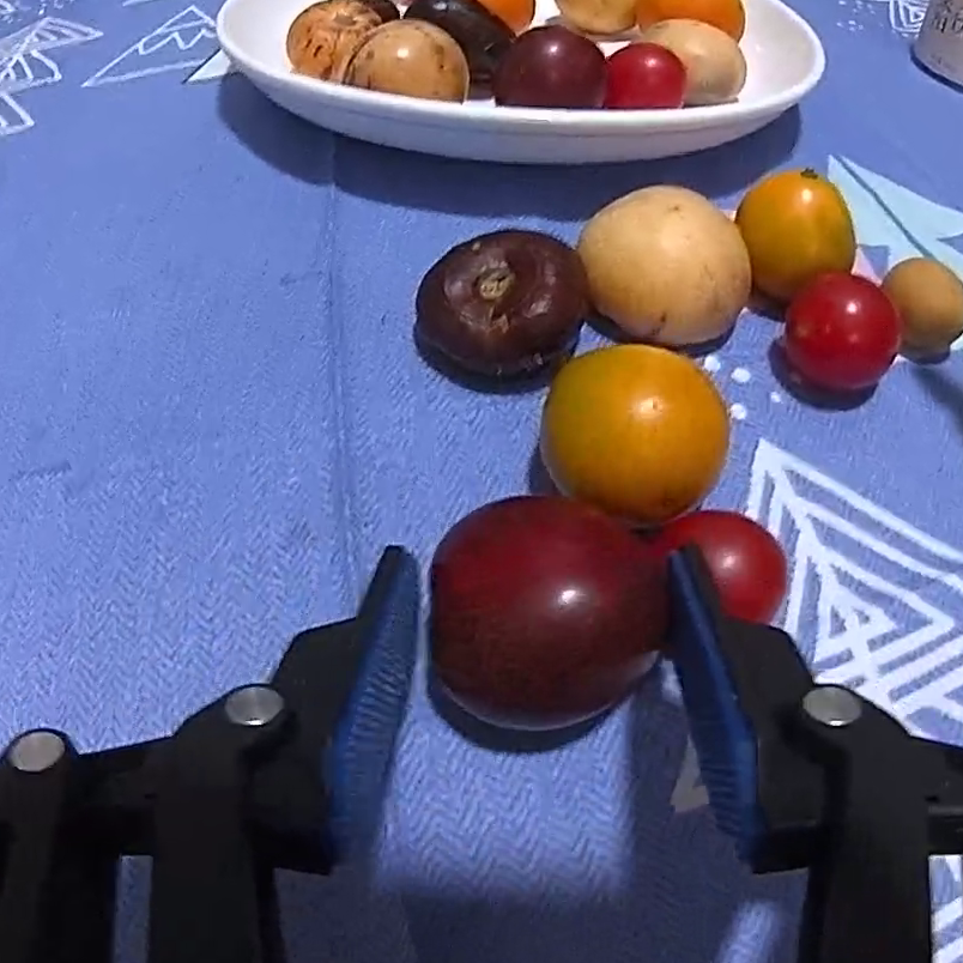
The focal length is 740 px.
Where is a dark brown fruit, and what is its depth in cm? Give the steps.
Position in the image: (497, 302)
Opposite edges: (416, 304), (587, 304)
Size in pixels = 587 - 416 = 171 px
Physical size ~ 4.1 cm
Depth = focal length * physical size / size in pixels = 740 * 4.1 / 171 = 17.7 cm
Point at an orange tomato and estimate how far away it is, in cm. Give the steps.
Position in the image: (633, 429)
Opposite edges: (546, 397), (725, 464)
Size in pixels = sqrt((725 - 546)**2 + (464 - 397)**2) = 191 px
Physical size ~ 3.6 cm
Depth = focal length * physical size / size in pixels = 740 * 3.6 / 191 = 13.9 cm
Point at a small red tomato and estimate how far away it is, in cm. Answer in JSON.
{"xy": [740, 557], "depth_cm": 12.4}
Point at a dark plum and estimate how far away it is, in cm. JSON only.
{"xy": [547, 610], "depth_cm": 10.5}
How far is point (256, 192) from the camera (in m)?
0.228
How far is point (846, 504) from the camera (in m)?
0.163
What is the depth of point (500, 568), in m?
0.109
